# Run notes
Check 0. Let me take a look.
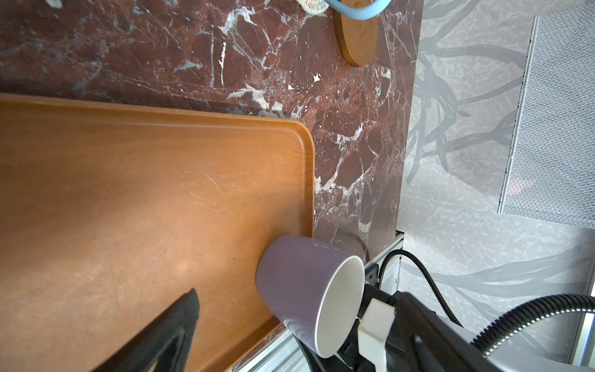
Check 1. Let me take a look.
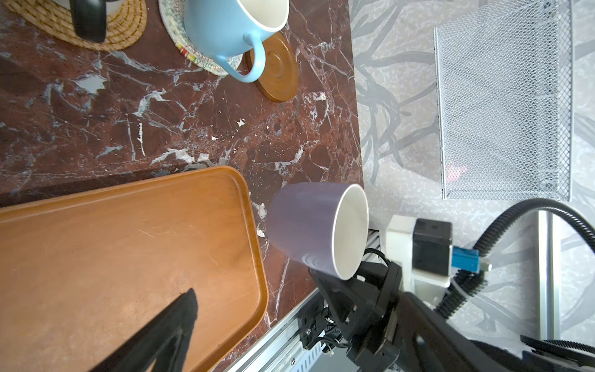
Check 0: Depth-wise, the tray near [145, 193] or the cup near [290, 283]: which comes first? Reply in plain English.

I'd say the tray.

